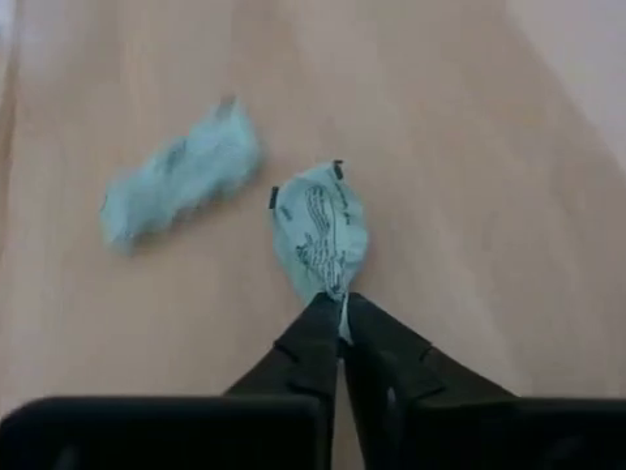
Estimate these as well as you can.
Input: what is distance of point (133, 127) to the camera
(in inches) Tell me briefly.
Output: Close to 5.9 inches.
Input: Distance from point (511, 380) to point (210, 109) in inches? Tell me briefly.
Output: Estimated: 4.9 inches.
Input: Could you tell me how far apart point (475, 62) and point (91, 73) really are in inches? Tell me briefly.
Output: Estimated: 5.6 inches.
Input: If you measured from the camera, would point (382, 303) or point (210, 109) be closer? Answer in a sentence.
Output: Point (382, 303) sits closer.
